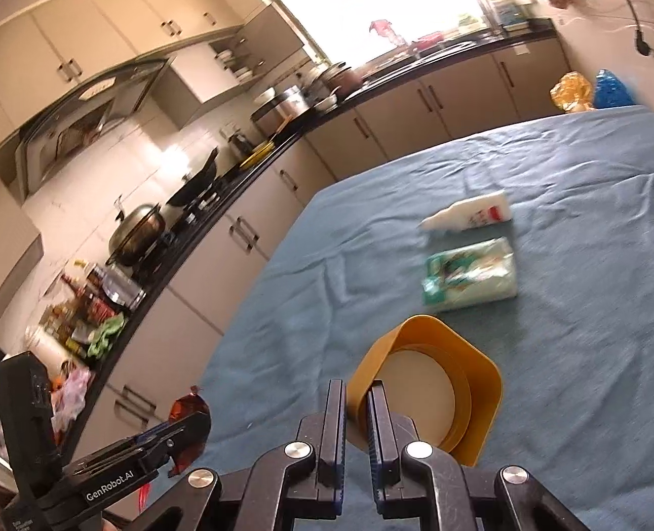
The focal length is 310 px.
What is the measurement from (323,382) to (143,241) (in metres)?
1.152

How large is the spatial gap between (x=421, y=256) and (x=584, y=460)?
9.60 inches

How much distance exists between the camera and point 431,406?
0.413 ft

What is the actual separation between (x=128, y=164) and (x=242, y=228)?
84.5 cm

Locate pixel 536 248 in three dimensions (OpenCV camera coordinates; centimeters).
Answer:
(18.0, -2.1, 22.5)

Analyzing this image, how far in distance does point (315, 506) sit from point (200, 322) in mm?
1070

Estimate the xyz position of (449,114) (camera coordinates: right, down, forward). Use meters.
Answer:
(0.552, -0.729, 1.259)

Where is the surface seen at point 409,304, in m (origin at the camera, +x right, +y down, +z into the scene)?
(0.074, 0.034, 0.271)

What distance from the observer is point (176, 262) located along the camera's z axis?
0.992 m

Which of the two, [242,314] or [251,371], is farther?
[242,314]

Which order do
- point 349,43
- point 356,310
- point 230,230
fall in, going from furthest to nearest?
1. point 349,43
2. point 230,230
3. point 356,310

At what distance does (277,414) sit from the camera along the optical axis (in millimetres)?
262

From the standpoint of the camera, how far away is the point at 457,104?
120.9cm

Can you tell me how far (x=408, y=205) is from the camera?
1.337ft

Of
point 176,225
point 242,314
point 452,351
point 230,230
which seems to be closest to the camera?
point 452,351

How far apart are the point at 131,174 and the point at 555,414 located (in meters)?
1.817

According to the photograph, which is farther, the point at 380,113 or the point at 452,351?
the point at 380,113

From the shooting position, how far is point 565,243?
209 millimetres

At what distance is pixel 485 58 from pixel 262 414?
1481 mm

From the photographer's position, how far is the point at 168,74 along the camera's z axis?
53.13 inches

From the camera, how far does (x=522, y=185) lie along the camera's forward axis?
0.295m

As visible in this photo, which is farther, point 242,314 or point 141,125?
point 141,125

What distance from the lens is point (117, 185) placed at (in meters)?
1.312
